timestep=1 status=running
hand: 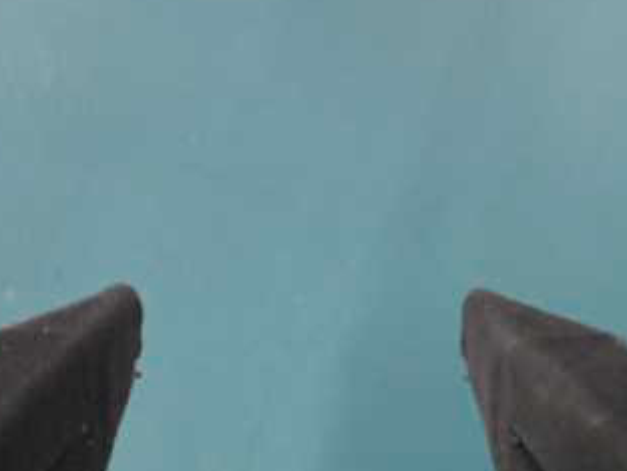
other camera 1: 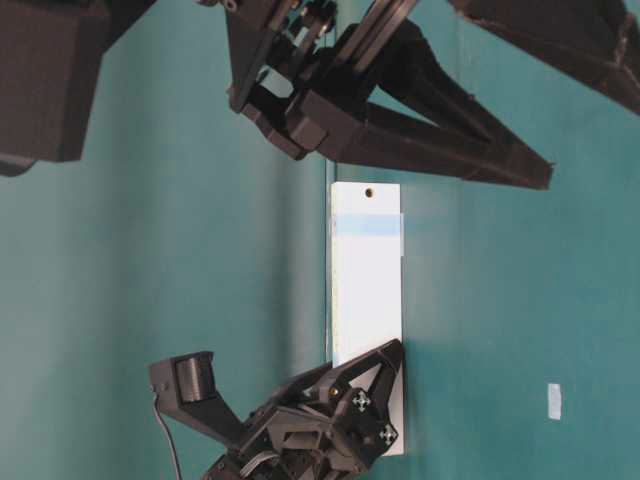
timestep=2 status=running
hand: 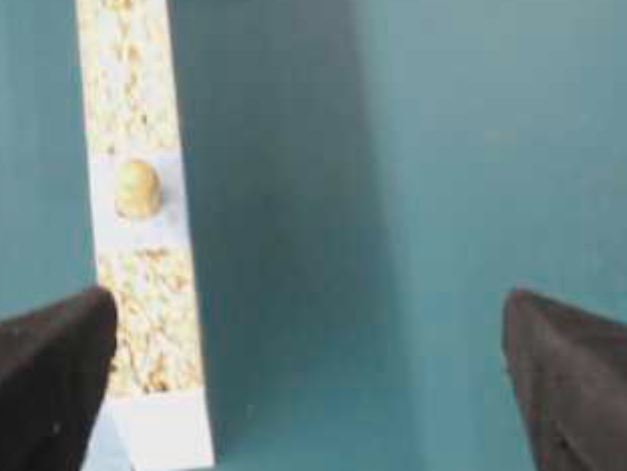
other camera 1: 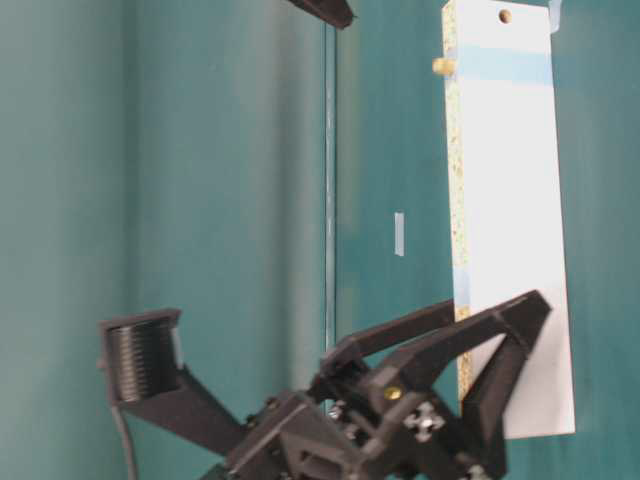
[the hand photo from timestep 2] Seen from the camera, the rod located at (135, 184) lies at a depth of 23 cm.
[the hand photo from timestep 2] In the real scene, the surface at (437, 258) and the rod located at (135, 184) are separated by 8 cm, point to point.
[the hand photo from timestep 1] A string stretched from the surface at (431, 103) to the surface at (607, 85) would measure 3 cm.
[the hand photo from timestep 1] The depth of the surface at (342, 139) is 22 cm.
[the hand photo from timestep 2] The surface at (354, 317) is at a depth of 29 cm.
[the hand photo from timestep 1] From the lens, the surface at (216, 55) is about 22 cm away.
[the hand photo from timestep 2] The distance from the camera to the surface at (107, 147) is 24 cm.
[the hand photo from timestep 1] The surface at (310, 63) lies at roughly 22 cm from the camera.
